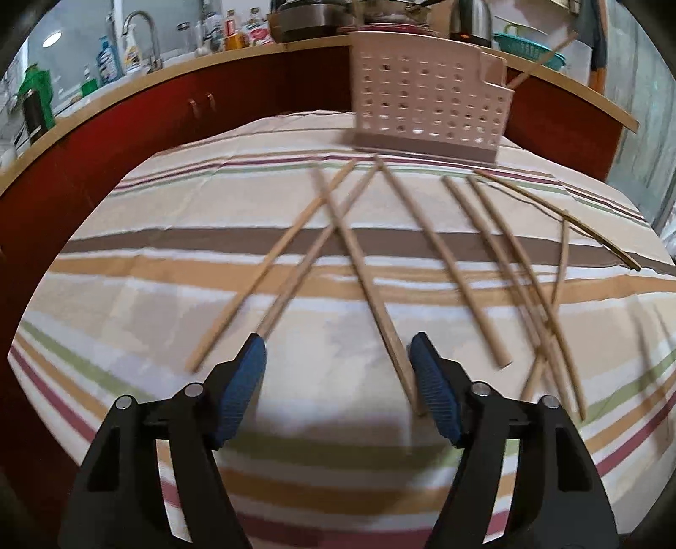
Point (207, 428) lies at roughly 6.0 centimetres from the camera.
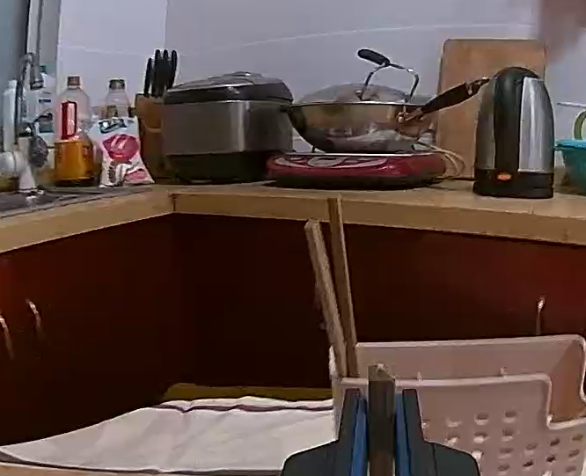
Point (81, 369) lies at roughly 84.8 centimetres from the camera.
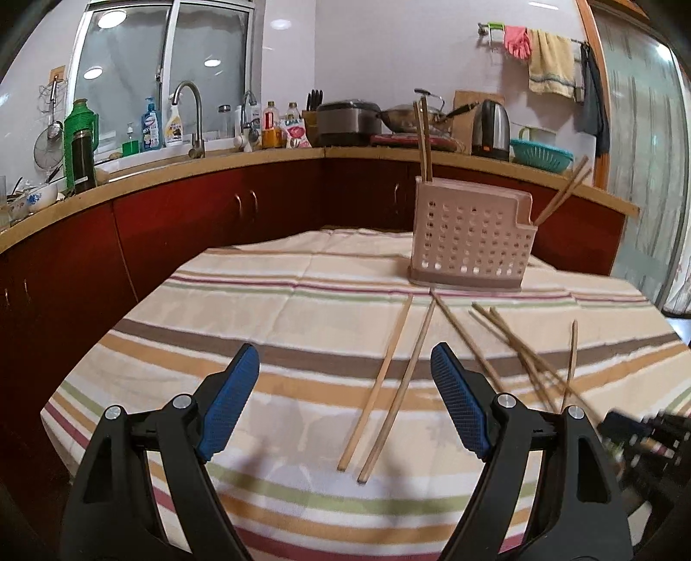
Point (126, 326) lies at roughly 26.8 centimetres from the camera.
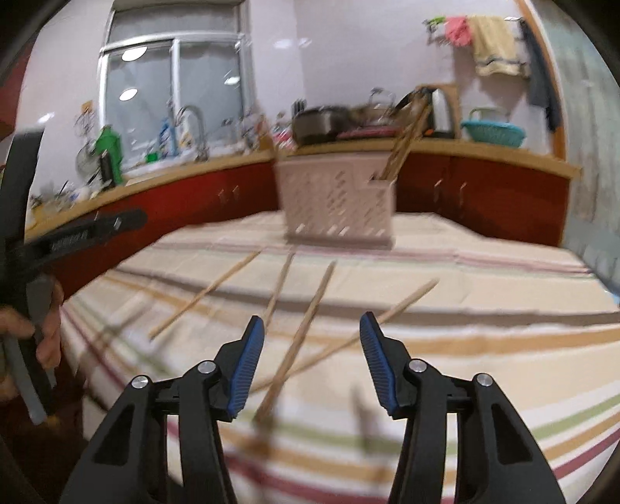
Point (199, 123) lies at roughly 107.2 centimetres from the camera.
